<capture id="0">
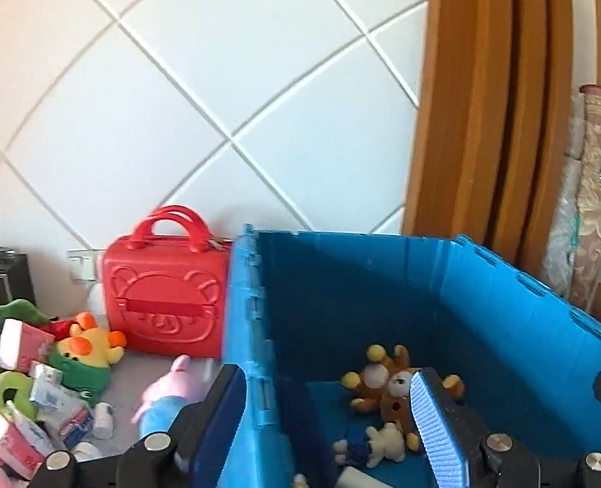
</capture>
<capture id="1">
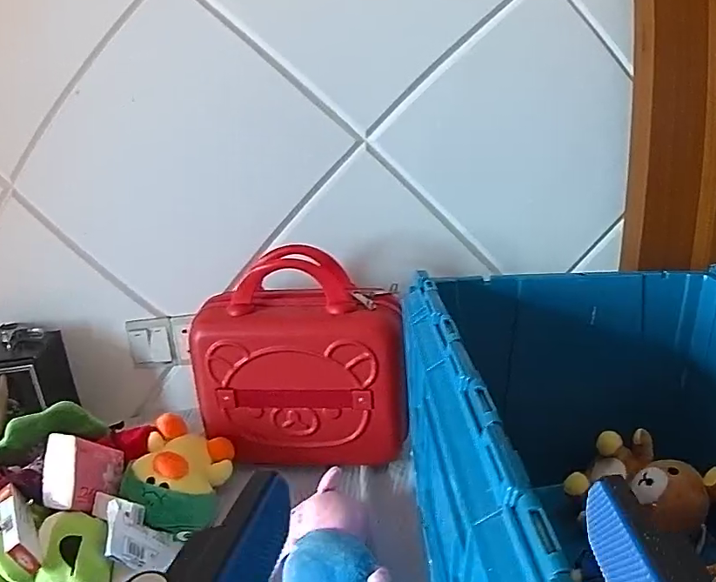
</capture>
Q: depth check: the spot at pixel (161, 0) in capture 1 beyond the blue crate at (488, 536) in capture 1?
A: yes
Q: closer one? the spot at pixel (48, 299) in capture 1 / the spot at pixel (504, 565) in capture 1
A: spot at pixel (504, 565) in capture 1
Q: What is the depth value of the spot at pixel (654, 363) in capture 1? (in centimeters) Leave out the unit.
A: 60.1
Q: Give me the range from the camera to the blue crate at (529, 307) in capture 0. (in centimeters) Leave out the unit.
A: 41.1
